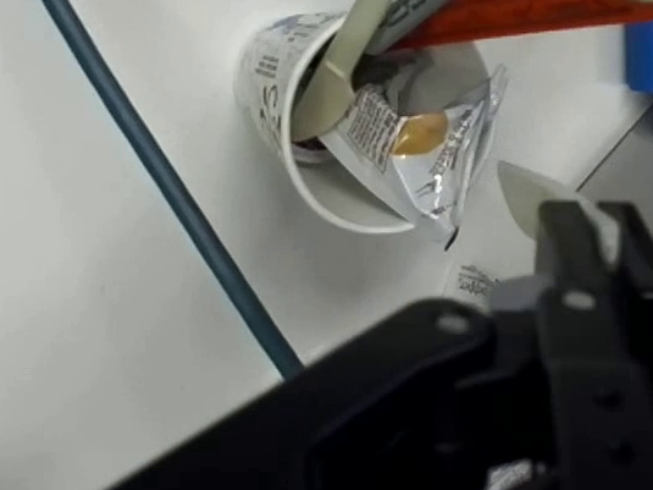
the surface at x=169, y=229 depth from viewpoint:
43 centimeters
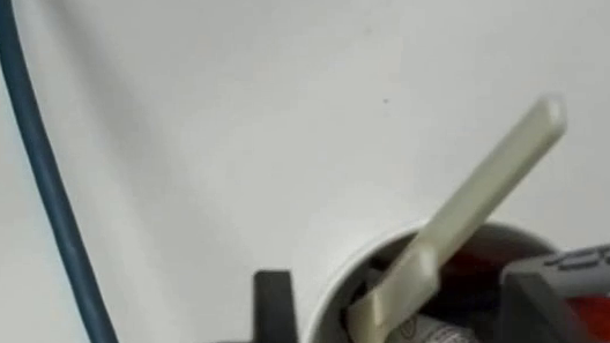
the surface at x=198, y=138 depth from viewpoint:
34 centimeters
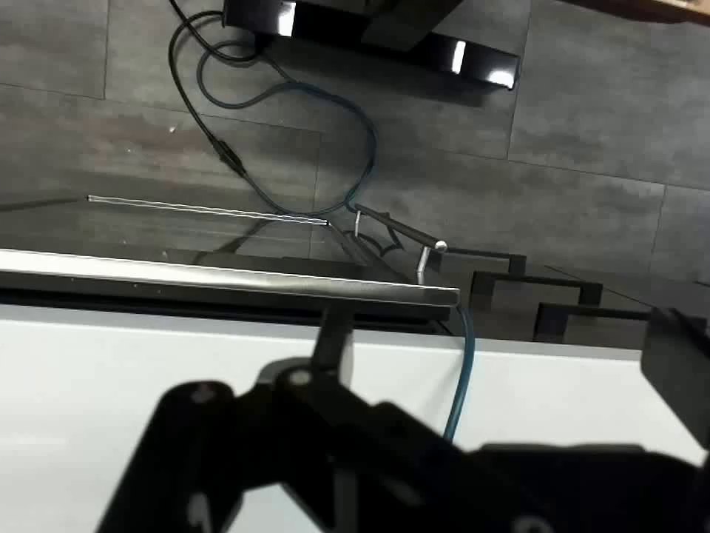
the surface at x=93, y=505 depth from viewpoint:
44 centimeters
